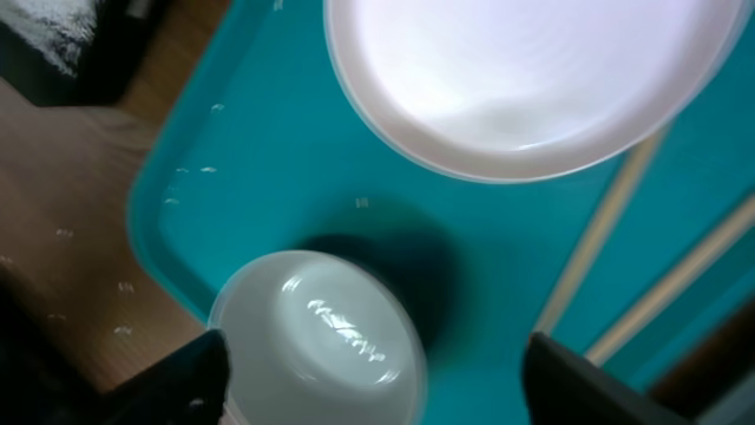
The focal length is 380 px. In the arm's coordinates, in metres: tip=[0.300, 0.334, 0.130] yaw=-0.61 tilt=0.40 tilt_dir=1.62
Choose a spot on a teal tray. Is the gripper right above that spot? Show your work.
Teal tray: pixel (271, 172)
Where the gripper would land: (431, 246)
Error right in the picture ≈ -0.104 m
Error up in the picture ≈ 0.041 m
Picture right, in the arm's axes = (cos(yaw), sin(yaw)) = (cos(-0.61), sin(-0.61)) = (0.820, -0.573)
Picture up, in the arm's axes = (-sin(yaw), cos(yaw)) = (0.573, 0.820)
Move = error right · picture right + error up · picture up = -0.104 · (0.820, -0.573) + 0.041 · (0.573, 0.820) = (-0.062, 0.093) m
Target = tip + move = (0.300, 0.334) + (-0.062, 0.093) = (0.238, 0.427) m
Length of the move = √((-0.062)² + 0.093²) = 0.112 m
Lined up (within 0.02 m)? 0.112 ≥ 0.02, so no
